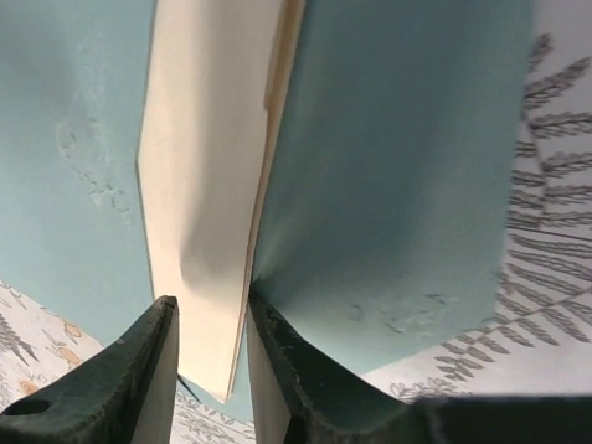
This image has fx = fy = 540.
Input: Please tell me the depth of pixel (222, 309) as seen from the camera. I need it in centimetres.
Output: It's 15.6 centimetres away.
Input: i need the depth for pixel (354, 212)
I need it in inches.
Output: Depth: 4.6 inches.
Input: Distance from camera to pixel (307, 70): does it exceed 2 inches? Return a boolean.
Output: True
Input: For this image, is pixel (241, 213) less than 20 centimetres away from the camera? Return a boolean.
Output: True
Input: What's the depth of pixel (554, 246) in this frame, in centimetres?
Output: The depth is 10.3 centimetres.
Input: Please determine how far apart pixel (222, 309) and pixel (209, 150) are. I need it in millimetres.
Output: It's about 55 millimetres.
